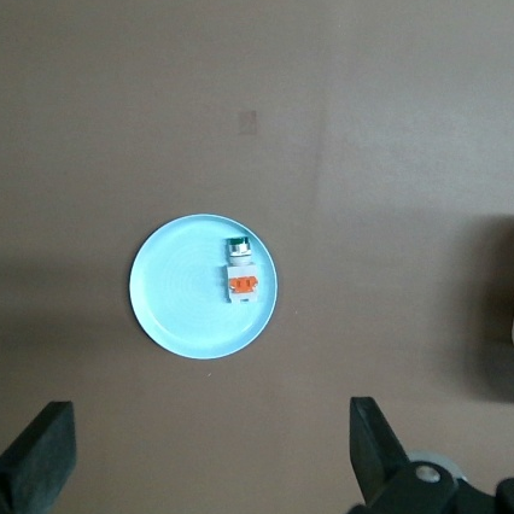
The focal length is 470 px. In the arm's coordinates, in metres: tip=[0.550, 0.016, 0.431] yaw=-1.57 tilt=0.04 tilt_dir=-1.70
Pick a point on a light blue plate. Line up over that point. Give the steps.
Light blue plate: at (180, 299)
Going straight down, the gripper lands at: (223, 250)
Gap right in the image ≈ -0.056 m
Gap up in the image ≈ -0.062 m
Image right, in the arm's axes = (cos(yaw), sin(yaw)) = (cos(-1.57), sin(-1.57)) = (0.001, -1.000)
Image up, in the arm's axes = (-sin(yaw), cos(yaw)) = (1.000, 0.001)
Move = gap right × image right + gap up × image up = -0.056 × (0.001, -1.000) + (-0.062) × (1.000, 0.001) = (-0.062, 0.056) m
Target = tip + move = (0.550, 0.016) + (-0.062, 0.056) = (0.488, 0.072) m
Length of the move = √((-0.062)² + 0.056²) = 0.084 m
Lined up already (within 0.02 m)? 0.084 ≥ 0.02, so no
